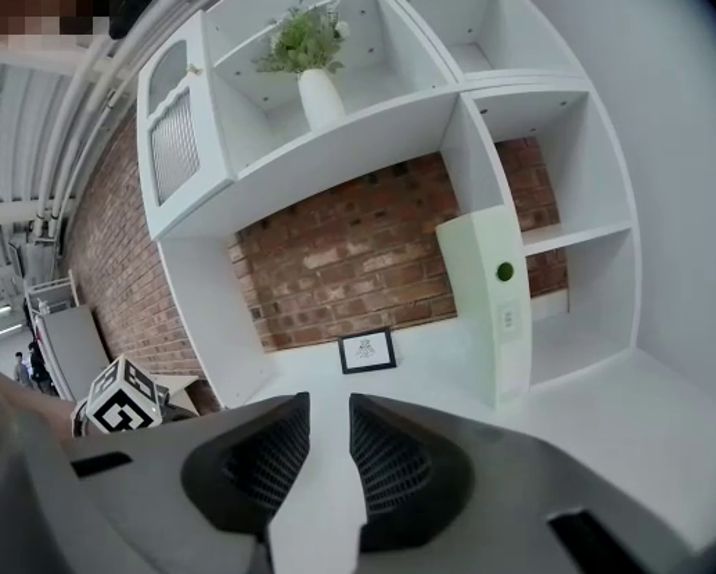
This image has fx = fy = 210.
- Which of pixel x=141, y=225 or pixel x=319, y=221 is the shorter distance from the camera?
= pixel x=319, y=221
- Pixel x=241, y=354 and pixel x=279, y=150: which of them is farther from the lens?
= pixel x=241, y=354
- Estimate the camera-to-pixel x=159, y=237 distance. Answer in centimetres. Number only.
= 37.7
